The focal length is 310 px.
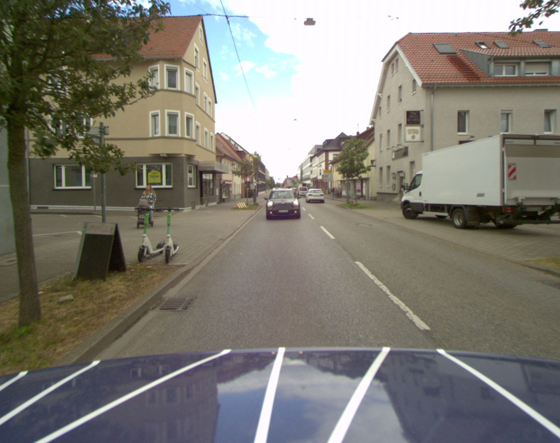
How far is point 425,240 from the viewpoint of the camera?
9.99 m

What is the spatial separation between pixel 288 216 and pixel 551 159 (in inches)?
395

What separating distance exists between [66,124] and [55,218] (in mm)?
17039

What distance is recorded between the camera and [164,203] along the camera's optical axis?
66.6 ft

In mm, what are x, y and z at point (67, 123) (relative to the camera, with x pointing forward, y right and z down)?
(3047, -2134, -985)

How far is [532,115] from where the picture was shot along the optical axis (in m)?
19.2

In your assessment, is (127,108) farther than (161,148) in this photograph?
No

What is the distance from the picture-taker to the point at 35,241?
10.4 meters

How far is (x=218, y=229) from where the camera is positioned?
511 inches

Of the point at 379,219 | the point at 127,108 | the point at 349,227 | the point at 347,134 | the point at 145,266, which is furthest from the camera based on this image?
the point at 347,134

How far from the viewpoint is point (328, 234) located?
11182mm

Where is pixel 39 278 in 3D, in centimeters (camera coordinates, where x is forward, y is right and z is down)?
(612, -463, 107)

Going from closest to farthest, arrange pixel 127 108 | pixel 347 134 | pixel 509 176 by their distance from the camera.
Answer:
pixel 127 108 < pixel 509 176 < pixel 347 134

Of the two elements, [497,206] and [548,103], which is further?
[548,103]

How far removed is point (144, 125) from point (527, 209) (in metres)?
20.2

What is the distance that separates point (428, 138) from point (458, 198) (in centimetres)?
1005

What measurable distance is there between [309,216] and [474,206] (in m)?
9.24

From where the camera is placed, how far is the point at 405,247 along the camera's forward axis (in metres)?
8.84

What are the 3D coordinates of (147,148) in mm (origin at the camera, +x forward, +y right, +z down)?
(19863, -8619, -4815)

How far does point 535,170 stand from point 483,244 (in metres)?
2.63

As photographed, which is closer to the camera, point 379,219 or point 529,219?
point 529,219

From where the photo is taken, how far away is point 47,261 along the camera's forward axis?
7.38m

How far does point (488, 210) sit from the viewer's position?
31.5ft
